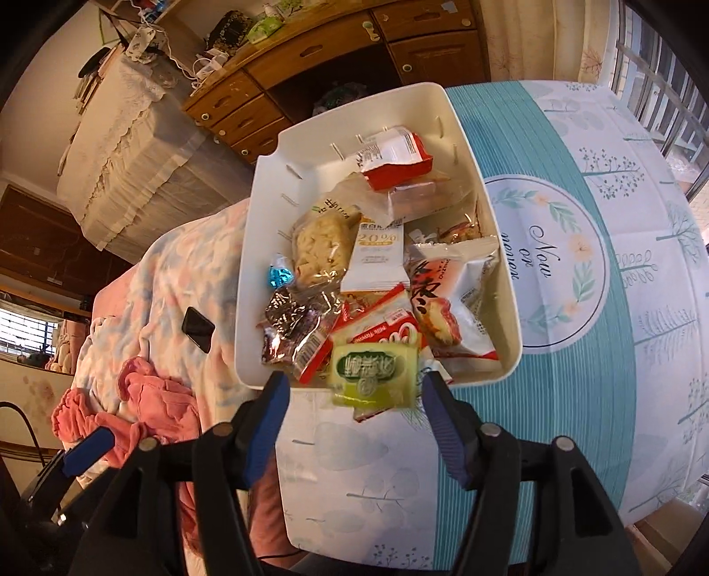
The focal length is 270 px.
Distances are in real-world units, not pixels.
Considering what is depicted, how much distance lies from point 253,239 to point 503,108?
37.9 centimetres

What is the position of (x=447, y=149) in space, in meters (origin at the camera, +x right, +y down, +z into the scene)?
(0.109, -0.186, 0.268)

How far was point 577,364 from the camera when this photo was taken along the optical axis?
184mm

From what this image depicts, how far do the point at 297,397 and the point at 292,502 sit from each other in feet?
0.483

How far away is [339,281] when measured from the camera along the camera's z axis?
0.241 meters

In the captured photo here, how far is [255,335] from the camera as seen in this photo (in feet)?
0.924

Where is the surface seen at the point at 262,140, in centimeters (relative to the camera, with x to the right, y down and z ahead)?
(-40.9, -73.1, 97.6)

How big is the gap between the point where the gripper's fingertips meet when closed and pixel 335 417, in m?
0.167

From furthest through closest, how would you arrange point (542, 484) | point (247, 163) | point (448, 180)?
point (247, 163)
point (448, 180)
point (542, 484)

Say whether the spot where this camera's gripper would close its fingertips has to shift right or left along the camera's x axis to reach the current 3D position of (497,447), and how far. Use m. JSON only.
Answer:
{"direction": "right", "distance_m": 0.041}

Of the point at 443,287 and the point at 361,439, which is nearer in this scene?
the point at 443,287

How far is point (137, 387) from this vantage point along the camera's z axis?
0.548 meters

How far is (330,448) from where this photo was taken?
0.877ft

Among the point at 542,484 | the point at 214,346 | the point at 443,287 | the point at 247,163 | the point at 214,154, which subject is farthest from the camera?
the point at 247,163

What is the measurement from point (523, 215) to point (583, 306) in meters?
0.112

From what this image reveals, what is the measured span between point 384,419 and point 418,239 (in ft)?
0.581

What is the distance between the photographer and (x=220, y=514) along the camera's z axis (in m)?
0.045

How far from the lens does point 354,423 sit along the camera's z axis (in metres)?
0.263

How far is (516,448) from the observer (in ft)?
0.204

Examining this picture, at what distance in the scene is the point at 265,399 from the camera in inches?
3.85

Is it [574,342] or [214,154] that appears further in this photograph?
[214,154]

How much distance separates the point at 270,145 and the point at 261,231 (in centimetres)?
98.6

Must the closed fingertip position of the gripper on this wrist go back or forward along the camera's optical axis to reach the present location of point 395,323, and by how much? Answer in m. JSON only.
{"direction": "forward", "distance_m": 0.051}

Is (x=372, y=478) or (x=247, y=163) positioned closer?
(x=372, y=478)

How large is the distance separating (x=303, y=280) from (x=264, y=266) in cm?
7.5

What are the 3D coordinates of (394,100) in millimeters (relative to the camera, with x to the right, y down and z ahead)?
(44, -231, 237)

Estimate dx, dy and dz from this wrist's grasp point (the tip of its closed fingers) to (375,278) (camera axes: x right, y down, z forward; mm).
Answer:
(14, -58, 78)
